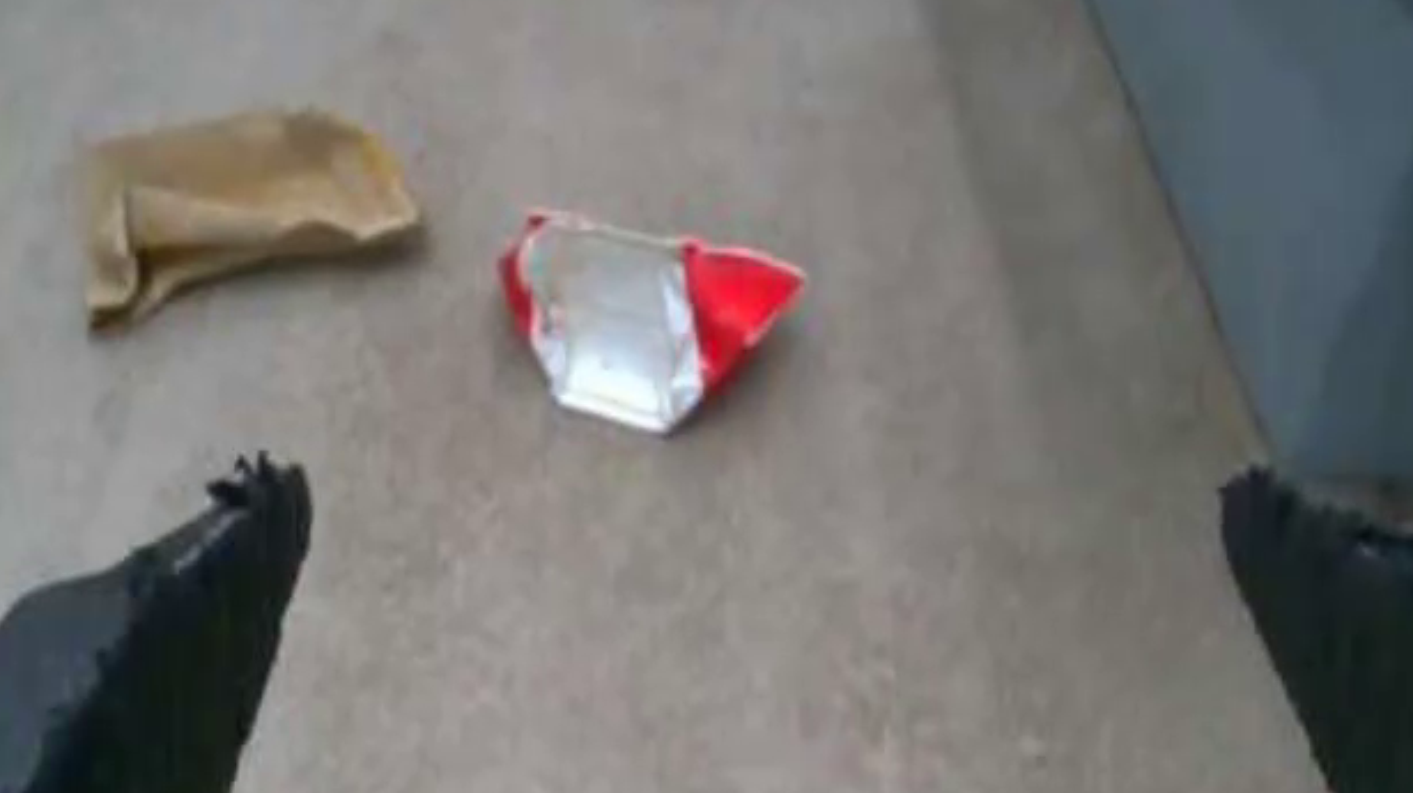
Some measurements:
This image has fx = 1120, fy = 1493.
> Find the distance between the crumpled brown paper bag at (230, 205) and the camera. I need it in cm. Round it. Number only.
60
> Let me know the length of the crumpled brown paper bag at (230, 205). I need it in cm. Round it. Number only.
16
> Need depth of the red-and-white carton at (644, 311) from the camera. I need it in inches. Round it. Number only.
22
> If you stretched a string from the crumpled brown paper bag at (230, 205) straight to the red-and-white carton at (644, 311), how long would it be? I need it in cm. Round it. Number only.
24
